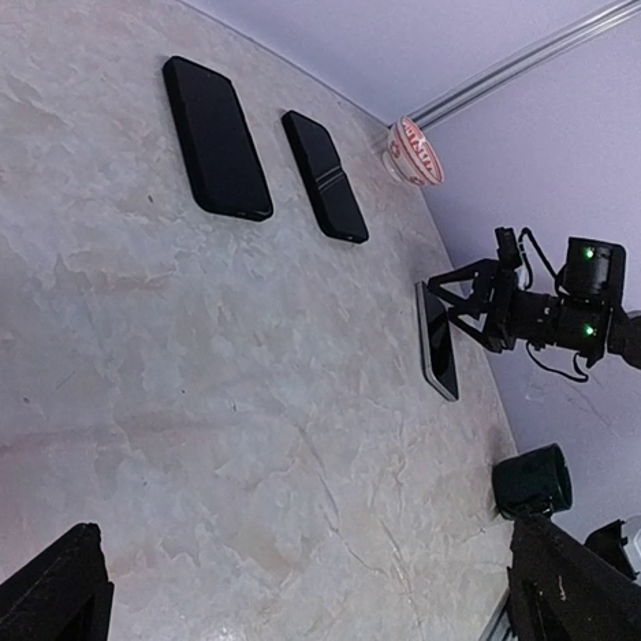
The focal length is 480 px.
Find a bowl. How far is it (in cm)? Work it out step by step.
Pixel: (412, 161)
Endpoints: (391, 127), (425, 185)
Span in pixels = sqrt((425 - 391)^2 + (185 - 127)^2) = 67 px
True span ≈ 9.7 cm
Depth = focal length * true span / span in pixels = 480 * 9.7 / 67 = 69.5 cm
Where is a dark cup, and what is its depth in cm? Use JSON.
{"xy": [529, 483], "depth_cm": 52.1}
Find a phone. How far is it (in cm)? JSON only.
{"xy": [223, 166], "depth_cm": 34.5}
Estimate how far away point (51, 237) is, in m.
0.22
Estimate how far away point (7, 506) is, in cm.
15.9
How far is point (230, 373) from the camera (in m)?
0.29
